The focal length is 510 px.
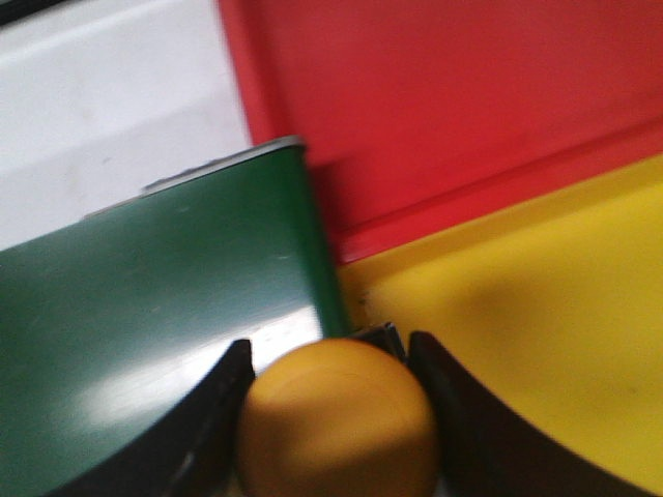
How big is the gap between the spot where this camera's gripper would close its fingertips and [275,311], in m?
0.116

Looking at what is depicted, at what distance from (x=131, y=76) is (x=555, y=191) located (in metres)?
0.268

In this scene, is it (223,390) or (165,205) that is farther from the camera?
(165,205)

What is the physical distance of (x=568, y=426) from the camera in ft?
0.874

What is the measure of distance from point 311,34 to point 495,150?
0.135 m

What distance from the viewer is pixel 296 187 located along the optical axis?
238mm

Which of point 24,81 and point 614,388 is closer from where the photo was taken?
point 614,388

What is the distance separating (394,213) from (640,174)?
0.130 metres

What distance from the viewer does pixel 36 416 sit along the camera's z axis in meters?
0.236

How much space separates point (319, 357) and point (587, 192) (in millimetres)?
224

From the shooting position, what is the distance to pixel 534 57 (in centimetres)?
30.1

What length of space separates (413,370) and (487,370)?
7.34 inches

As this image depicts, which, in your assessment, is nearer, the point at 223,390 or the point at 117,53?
the point at 223,390

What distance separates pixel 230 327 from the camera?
0.760ft

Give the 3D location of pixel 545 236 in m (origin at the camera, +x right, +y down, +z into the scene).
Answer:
(0.116, -0.001, 0.282)

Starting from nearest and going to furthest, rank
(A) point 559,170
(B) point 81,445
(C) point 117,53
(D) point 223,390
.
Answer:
(D) point 223,390 → (B) point 81,445 → (A) point 559,170 → (C) point 117,53

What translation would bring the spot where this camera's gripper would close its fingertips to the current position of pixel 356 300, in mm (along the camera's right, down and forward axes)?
(12, 4, 169)

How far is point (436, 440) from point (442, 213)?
7.25 inches

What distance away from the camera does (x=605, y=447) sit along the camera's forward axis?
0.263 m

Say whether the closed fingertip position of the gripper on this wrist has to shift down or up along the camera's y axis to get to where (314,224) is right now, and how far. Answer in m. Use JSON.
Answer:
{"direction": "up", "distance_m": 0.038}

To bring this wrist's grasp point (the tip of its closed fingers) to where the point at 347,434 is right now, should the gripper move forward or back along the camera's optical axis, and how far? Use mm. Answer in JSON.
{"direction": "back", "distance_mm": 30}

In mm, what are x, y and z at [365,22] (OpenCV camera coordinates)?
(19, -134, 317)

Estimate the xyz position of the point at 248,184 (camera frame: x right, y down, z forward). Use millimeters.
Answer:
(-41, -25, 240)

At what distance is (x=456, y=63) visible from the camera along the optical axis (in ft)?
1.001

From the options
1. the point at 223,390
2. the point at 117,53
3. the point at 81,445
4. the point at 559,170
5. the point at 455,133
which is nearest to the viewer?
the point at 223,390

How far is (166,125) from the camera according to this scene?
12.78 inches

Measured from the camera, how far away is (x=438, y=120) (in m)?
0.300
